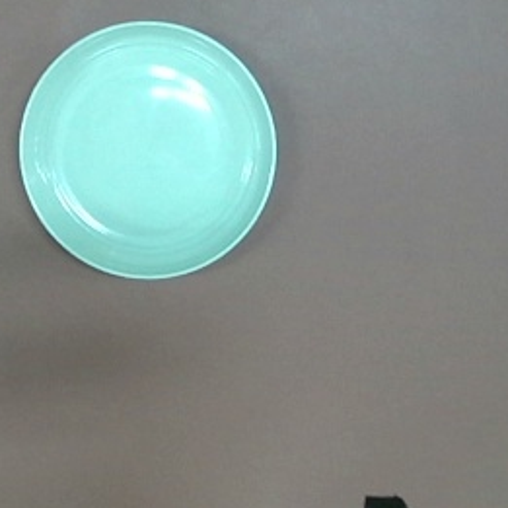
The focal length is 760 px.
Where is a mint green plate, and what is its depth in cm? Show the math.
Position in the image: (145, 143)
Edges: (20, 149), (275, 149)
Size in the image = 275 - 20 = 255 px
Actual size ≈ 19.8 cm
Distance = focal length * actual size / size in the image = 760 * 19.8 / 255 = 59.0 cm
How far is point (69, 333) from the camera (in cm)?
63.1
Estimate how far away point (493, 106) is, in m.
0.601
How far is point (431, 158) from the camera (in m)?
0.608
